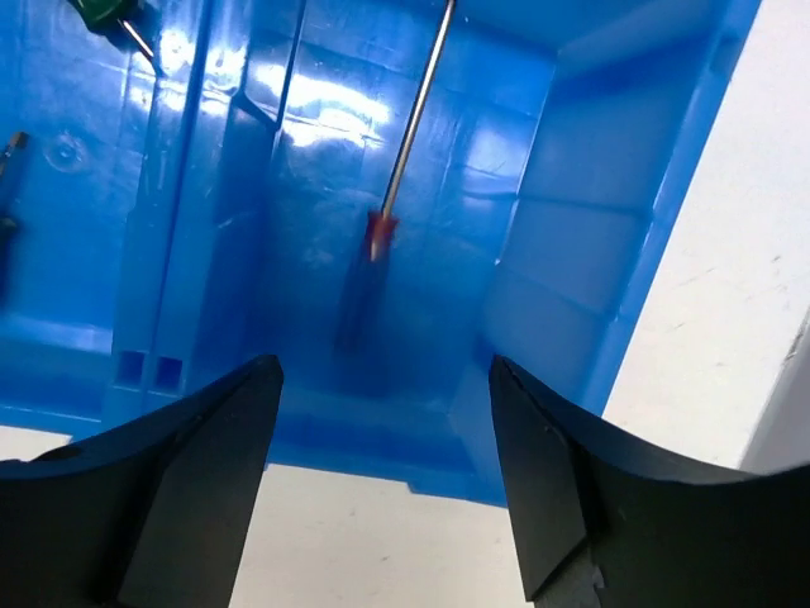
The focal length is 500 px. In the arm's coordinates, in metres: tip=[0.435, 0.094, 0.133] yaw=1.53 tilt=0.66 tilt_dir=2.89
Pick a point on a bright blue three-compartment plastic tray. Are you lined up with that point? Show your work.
Bright blue three-compartment plastic tray: pixel (190, 205)
Going straight down, the gripper lands at: (357, 289)
Offset right in the picture ≈ -0.052 m
Offset up in the picture ≈ 0.047 m
Picture right, in the arm's axes = (cos(yaw), sin(yaw)) = (cos(1.53), sin(1.53)) = (0.041, 0.999)
Picture up, in the arm's axes = (-sin(yaw), cos(yaw)) = (-0.999, 0.041)
Move = offset right * picture right + offset up * picture up = -0.052 * (0.041, 0.999) + 0.047 * (-0.999, 0.041) = (-0.049, -0.050) m
Goal = tip + move = (0.435, 0.094) + (-0.049, -0.050) = (0.386, 0.044) m
Distance to move = sqrt((-0.049)^2 + (-0.050)^2) = 0.070 m
Lined up (within 0.02 m)? 0.070 >= 0.02, so no
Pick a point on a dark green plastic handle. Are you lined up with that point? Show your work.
Dark green plastic handle: pixel (99, 18)
Going straight down, the gripper lands at: (357, 289)
Offset right in the picture ≈ -0.106 m
Offset up in the picture ≈ 0.120 m
Picture right, in the arm's axes = (cos(yaw), sin(yaw)) = (cos(1.53), sin(1.53)) = (0.041, 0.999)
Picture up, in the arm's axes = (-sin(yaw), cos(yaw)) = (-0.999, 0.041)
Move = offset right * picture right + offset up * picture up = -0.106 * (0.041, 0.999) + 0.120 * (-0.999, 0.041) = (-0.124, -0.101) m
Goal = tip + move = (0.435, 0.094) + (-0.124, -0.101) = (0.311, -0.007) m
Distance to move = sqrt((-0.124)^2 + (-0.101)^2) = 0.160 m
Lined up (within 0.02 m)? 0.160 >= 0.02, so no
